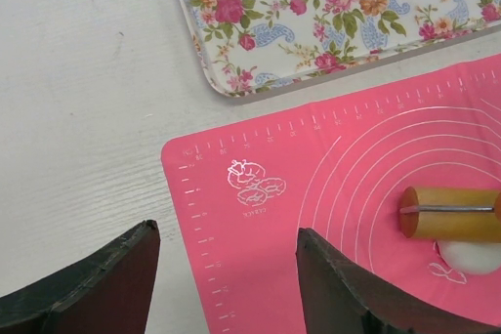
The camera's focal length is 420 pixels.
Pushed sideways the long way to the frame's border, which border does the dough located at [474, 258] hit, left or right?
left
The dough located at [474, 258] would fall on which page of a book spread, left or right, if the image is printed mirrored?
left
